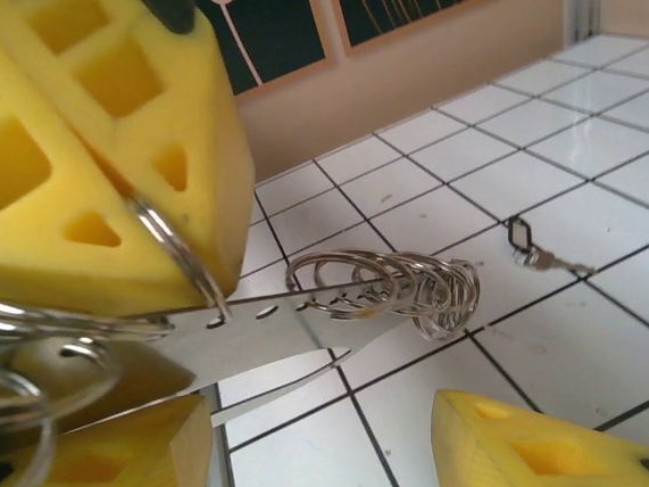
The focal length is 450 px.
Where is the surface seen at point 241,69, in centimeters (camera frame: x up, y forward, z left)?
(25.3, 65.4, 12.1)

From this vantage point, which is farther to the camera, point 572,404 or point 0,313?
point 572,404

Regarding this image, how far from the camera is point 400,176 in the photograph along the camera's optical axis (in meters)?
0.559

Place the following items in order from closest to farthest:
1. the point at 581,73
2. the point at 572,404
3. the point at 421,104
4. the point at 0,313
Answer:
the point at 0,313, the point at 572,404, the point at 581,73, the point at 421,104

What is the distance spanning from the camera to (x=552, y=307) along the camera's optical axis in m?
0.340

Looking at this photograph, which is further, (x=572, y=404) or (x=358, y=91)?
(x=358, y=91)

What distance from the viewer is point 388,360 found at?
34.5cm

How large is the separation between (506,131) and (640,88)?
6.40 inches

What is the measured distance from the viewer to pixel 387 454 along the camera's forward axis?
0.287 meters

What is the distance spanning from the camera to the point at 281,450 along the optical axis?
31.0cm

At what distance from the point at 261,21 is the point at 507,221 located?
44.2 cm

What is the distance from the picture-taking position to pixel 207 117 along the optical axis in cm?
6.2

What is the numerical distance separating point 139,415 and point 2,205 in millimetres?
42

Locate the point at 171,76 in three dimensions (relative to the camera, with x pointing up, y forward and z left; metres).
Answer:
(0.023, 0.062, 0.021)

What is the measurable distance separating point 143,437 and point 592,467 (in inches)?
2.66

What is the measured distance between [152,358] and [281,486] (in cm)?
25.7

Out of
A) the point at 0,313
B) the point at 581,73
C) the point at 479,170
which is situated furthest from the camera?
the point at 581,73

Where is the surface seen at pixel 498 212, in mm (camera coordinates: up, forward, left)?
(31, 448, -171)

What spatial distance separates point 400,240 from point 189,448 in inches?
15.51

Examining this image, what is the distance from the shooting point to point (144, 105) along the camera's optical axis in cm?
6.0

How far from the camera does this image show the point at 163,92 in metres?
0.062

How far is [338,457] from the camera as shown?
0.294m

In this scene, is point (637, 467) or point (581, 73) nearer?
point (637, 467)
